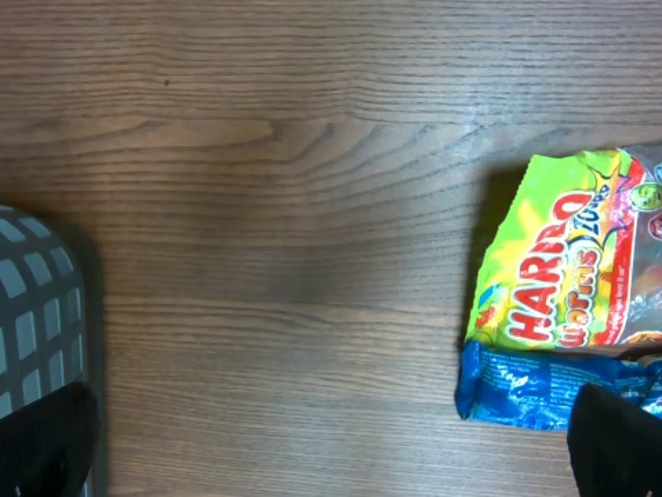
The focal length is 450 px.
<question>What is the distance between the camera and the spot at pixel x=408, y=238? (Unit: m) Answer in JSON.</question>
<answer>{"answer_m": 0.296}</answer>
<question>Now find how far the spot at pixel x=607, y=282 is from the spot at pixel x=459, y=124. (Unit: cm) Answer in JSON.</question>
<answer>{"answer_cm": 12.9}</answer>
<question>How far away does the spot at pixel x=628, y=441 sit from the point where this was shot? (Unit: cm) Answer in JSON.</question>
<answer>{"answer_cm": 7.5}</answer>
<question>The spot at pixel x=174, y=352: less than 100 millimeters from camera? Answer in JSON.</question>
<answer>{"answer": false}</answer>
